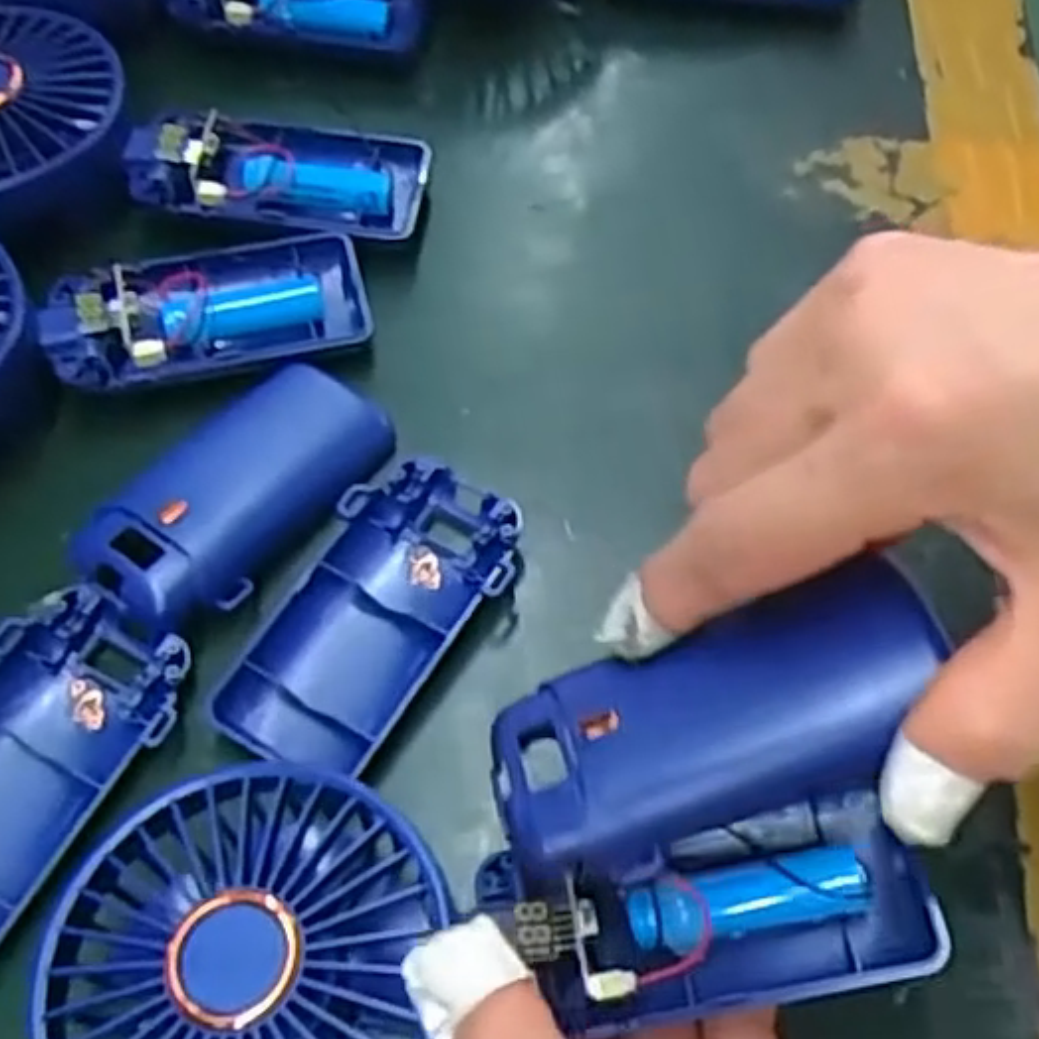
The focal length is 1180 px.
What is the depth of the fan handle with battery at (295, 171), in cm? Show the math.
Opposite edges: (122, 155), (426, 194)
Actual size ≈ 10.1 cm
Apparent size = sqrt((426 - 122)^2 + (194 - 155)^2) = 306 px
Depth = focal length * actual size / apparent size = 1180 * 10.1 / 306 = 38.9 cm
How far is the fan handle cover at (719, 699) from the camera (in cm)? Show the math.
Opposite edges: (500, 820), (947, 645)
Actual size ≈ 9.3 cm
Apparent size = sqrt((947 - 500)^2 + (820 - 645)^2) = 480 px
Depth = focal length * actual size / apparent size = 1180 * 9.3 / 480 = 22.9 cm
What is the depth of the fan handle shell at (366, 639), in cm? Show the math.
Opposite edges: (449, 467), (259, 758)
Actual size ≈ 9.2 cm
Apparent size = sqrt((449 - 259)^2 + (758 - 467)^2) = 348 px
Depth = focal length * actual size / apparent size = 1180 * 9.2 / 348 = 31.2 cm
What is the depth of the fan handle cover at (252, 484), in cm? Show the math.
Opposite edges: (123, 612), (354, 389)
Actual size ≈ 8.9 cm
Apparent size = sqrt((354 - 123)^2 + (612 - 389)^2) = 321 px
Depth = focal length * actual size / apparent size = 1180 * 8.9 / 321 = 32.7 cm
